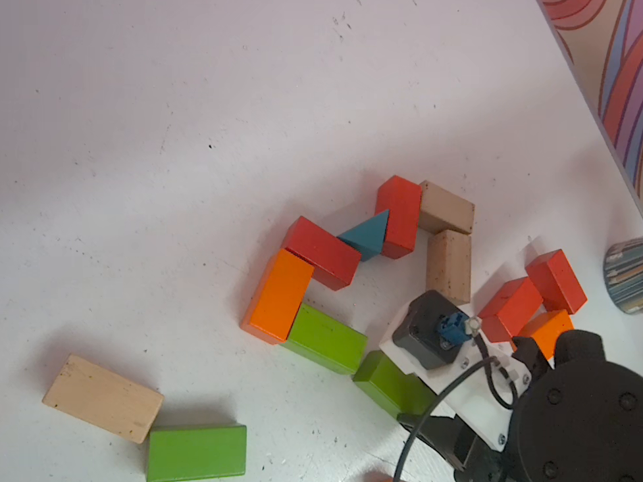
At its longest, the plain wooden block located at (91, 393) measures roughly six centimetres.
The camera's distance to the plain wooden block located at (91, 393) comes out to twenty-six centimetres.
